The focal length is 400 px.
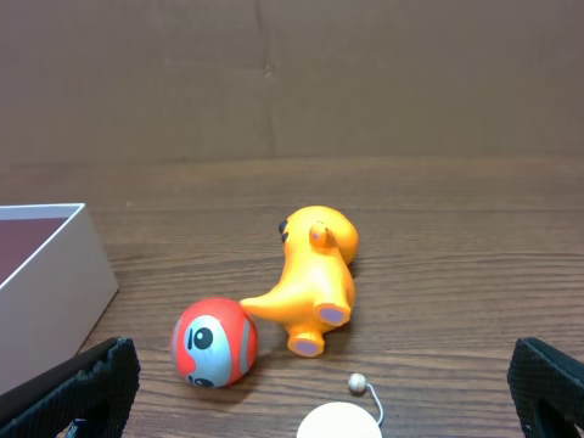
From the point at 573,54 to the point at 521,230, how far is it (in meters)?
0.28

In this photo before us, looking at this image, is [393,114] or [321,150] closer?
[393,114]

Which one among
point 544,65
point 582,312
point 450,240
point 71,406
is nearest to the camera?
point 71,406

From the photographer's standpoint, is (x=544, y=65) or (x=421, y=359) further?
(x=544, y=65)

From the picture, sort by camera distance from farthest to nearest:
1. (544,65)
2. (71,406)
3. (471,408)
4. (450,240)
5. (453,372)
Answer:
1. (544,65)
2. (450,240)
3. (453,372)
4. (471,408)
5. (71,406)

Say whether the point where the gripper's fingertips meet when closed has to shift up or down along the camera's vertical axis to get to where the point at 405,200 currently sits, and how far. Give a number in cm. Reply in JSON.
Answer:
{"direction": "up", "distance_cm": 5.8}

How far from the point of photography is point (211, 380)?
251 millimetres

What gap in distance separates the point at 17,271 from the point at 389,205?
363mm

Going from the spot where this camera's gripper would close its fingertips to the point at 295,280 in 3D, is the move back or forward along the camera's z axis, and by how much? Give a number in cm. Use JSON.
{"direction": "forward", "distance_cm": 18.8}

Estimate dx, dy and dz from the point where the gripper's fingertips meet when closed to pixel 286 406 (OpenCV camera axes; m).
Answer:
(-0.009, 0.090, 0.167)

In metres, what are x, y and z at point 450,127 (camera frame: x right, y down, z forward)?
(0.234, -0.135, 0.564)

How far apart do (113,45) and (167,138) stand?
0.14m

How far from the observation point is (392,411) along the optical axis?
25.0cm

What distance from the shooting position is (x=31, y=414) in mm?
66

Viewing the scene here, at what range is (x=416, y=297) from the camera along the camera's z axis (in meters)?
0.34

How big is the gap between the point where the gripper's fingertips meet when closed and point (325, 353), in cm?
21.2

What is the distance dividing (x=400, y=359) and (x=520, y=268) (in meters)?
0.16

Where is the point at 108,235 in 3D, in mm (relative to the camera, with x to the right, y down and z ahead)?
(-210, 19, 468)

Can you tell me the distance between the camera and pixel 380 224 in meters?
0.43

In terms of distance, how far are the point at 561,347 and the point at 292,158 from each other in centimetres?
43.3

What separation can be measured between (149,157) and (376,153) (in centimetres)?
36.2

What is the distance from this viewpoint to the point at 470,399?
251 mm

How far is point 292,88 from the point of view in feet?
1.85

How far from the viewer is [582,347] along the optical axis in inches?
10.79

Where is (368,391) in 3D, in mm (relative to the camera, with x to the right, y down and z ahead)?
(52, 117, 265)

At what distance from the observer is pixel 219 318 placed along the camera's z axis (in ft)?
0.85

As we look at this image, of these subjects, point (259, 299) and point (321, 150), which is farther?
point (321, 150)
